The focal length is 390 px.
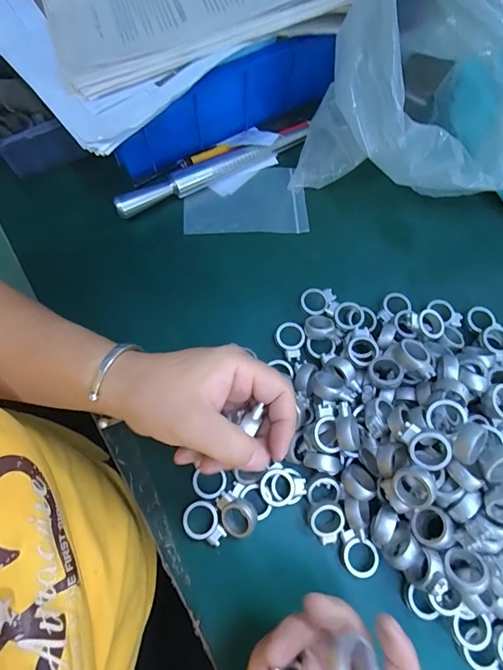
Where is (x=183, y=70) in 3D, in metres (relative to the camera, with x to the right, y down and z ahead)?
(-0.055, -0.215, 0.314)

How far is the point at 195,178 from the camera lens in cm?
38.7

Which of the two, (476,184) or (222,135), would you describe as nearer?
(476,184)

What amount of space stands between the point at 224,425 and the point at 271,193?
0.274 meters

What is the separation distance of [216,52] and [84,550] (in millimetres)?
382

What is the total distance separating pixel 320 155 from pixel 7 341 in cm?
32.6

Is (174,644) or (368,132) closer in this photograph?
(368,132)

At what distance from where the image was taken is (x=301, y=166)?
1.314 ft

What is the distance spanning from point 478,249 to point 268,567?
0.348m

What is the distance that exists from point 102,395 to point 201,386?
61mm

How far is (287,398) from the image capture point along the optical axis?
23.2 cm

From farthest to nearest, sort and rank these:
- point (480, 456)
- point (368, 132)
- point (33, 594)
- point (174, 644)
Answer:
point (174, 644)
point (368, 132)
point (480, 456)
point (33, 594)

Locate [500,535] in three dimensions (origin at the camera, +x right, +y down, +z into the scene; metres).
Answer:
(0.163, 0.131, 0.253)

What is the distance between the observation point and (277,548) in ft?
0.970

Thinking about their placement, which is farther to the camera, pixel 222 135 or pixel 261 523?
pixel 222 135

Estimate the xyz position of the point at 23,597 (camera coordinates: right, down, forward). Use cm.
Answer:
(-11.2, 13.0, 19.1)

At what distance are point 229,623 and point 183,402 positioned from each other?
18.5cm

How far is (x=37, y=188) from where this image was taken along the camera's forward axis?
0.399m

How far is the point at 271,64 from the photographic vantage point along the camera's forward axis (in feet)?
1.179

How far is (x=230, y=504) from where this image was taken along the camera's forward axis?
28.5cm

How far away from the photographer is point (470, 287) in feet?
1.212

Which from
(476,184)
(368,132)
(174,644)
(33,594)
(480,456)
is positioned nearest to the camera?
(33,594)

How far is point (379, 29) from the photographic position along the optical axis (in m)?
0.268
